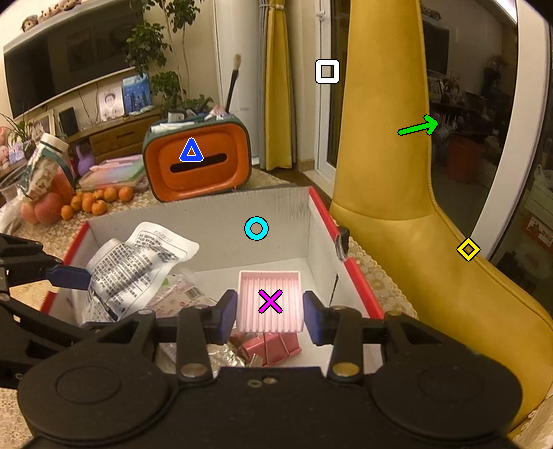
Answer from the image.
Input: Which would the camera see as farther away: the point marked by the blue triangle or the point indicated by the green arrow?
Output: point indicated by the green arrow
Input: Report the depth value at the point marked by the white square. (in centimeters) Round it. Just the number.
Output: 115
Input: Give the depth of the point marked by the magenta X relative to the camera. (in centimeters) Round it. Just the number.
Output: 14
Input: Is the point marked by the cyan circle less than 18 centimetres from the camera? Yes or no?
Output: No.
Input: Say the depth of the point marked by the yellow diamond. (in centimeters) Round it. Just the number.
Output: 35
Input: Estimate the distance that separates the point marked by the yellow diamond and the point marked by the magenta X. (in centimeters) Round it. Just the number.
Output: 40
